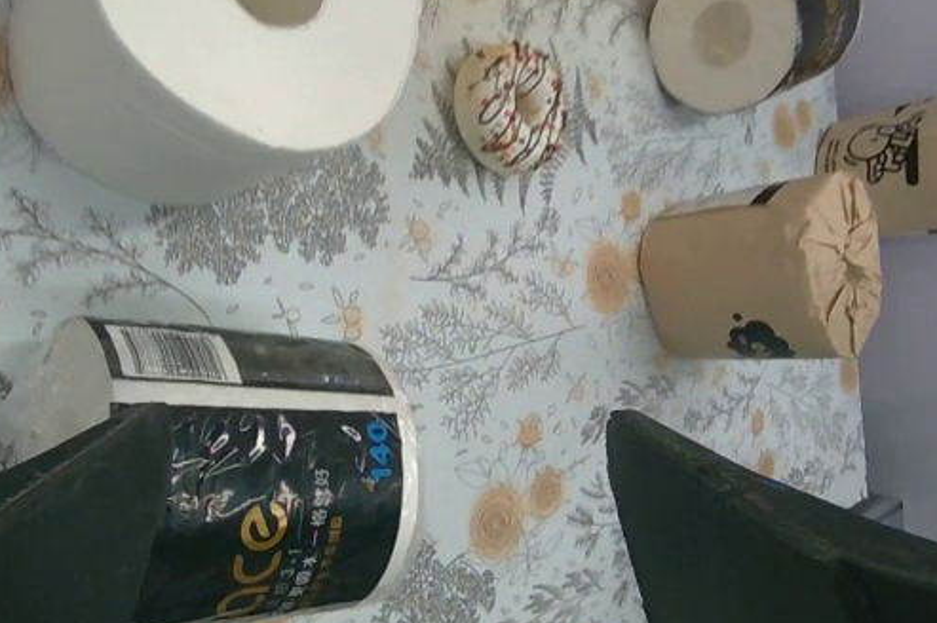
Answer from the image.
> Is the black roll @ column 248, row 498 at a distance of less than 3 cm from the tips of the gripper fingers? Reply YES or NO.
NO.
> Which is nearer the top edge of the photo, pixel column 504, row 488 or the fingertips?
The fingertips.
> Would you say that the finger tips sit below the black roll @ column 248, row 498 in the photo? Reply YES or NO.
NO.
